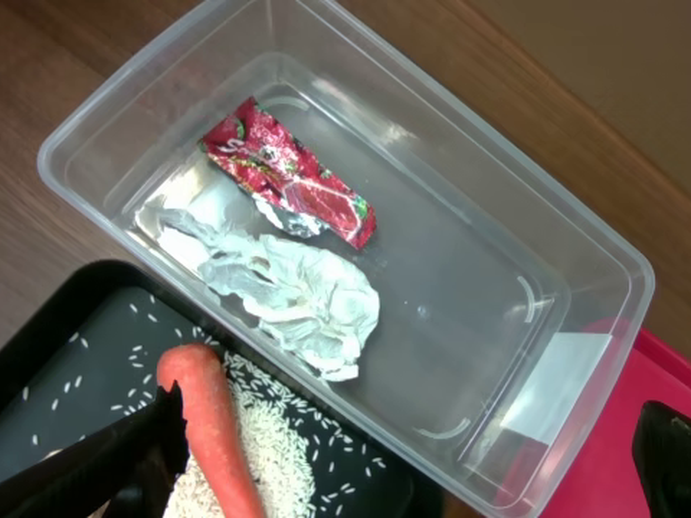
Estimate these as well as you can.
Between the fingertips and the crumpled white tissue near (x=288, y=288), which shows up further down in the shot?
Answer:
the fingertips
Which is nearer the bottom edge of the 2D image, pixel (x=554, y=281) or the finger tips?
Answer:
the finger tips
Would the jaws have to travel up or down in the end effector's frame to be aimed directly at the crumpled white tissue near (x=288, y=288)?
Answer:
down
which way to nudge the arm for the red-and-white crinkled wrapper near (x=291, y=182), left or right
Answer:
left
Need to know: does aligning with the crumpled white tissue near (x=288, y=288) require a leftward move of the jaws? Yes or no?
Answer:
yes
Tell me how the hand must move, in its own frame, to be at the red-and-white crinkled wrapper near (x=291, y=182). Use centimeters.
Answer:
8.8 left, then 2.7 down, then 26.3 forward
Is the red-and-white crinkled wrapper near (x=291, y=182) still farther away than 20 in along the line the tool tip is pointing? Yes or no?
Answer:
no
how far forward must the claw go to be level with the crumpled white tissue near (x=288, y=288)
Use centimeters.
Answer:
19.9
